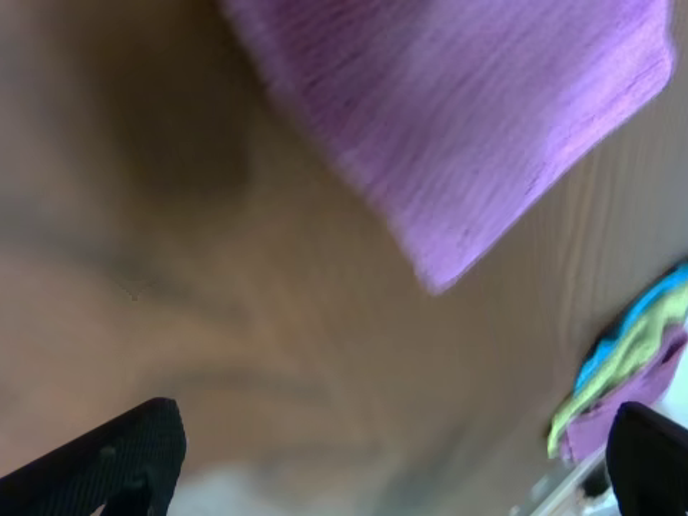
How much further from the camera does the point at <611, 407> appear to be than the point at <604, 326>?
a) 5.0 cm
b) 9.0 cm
b
